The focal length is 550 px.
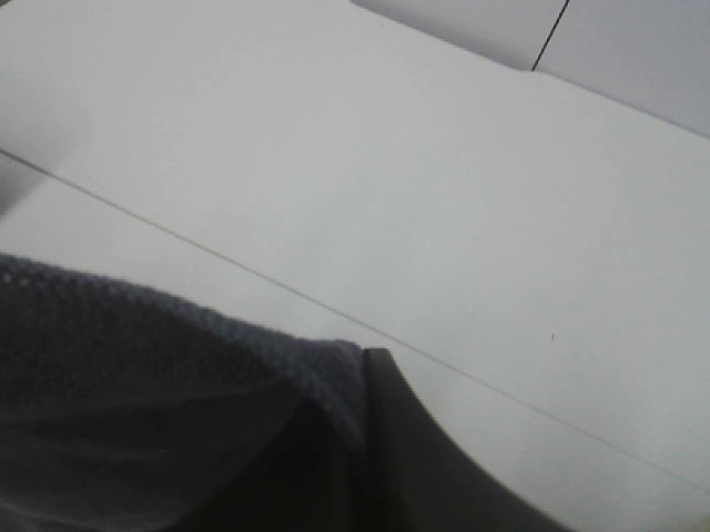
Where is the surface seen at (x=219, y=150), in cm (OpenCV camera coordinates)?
(-18.2, -13.0, 74.4)

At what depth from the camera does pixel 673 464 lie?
591 millimetres

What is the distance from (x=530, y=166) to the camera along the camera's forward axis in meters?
0.81

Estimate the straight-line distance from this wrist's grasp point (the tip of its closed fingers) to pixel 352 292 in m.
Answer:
0.53

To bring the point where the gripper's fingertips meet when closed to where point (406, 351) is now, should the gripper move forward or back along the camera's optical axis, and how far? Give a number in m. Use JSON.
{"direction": "forward", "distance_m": 0.503}

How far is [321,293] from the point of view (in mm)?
644

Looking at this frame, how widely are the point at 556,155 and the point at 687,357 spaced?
1.066 ft

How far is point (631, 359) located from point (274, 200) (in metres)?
0.47

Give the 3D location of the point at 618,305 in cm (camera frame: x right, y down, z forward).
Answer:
(32.5, 7.2, 69.1)

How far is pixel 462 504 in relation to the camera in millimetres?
65

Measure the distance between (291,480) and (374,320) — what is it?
56.7 cm

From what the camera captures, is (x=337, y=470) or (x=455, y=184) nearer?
(x=337, y=470)

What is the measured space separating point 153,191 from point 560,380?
1.741ft

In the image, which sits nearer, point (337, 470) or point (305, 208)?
point (337, 470)

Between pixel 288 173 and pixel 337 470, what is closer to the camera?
pixel 337 470

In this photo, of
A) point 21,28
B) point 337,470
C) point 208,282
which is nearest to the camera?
point 337,470

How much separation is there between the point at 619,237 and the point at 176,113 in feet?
2.05

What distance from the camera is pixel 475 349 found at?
0.63m

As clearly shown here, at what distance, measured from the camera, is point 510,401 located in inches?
23.83

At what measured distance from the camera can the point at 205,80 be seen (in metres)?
0.81

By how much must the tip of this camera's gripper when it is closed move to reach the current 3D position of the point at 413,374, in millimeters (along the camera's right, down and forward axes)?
(64, 108, 489)

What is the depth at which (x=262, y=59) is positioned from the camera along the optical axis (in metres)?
0.86

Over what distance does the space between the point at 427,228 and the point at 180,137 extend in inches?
13.82

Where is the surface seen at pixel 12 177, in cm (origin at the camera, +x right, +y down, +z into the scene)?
(-40.8, -8.2, 66.8)

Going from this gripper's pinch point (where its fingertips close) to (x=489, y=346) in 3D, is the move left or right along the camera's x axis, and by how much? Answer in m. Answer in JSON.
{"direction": "right", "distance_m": 0.154}

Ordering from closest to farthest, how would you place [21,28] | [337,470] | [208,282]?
1. [337,470]
2. [208,282]
3. [21,28]

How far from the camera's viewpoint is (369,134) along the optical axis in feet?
2.63
